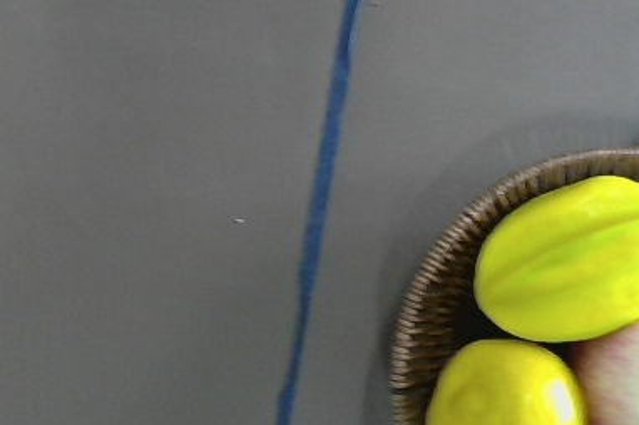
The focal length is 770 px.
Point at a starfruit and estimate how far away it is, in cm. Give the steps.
Location: (592, 253)
Edges: (555, 191), (606, 331)
Span in the image = √((606 − 555)² + (331 − 191)²) = 149 px
Real span ≈ 6.9 cm
Distance = focal length × real span / span in the image = 770 × 6.9 / 149 = 35.7 cm
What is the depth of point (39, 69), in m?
0.424
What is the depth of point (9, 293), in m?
0.413
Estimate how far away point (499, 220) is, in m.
0.391
